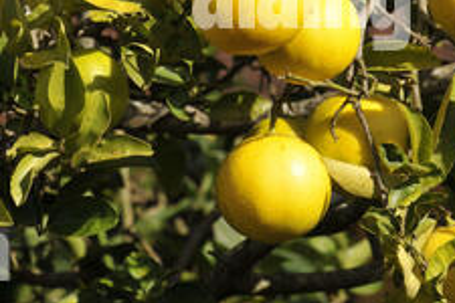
Camera distance of the green leaf near column 453, row 120? Round it. Write numbers in words. Answer: one hundred twenty-three centimetres
Can you tell how far the yellow citrus fruit near column 274, row 188 is from the camera? Round it. Write numbers in words. Answer: one hundred twenty centimetres
In this picture, how far from the camera is the spot at pixel column 344, row 164? Round it. Write numbers in words. Answer: one hundred twenty-four centimetres
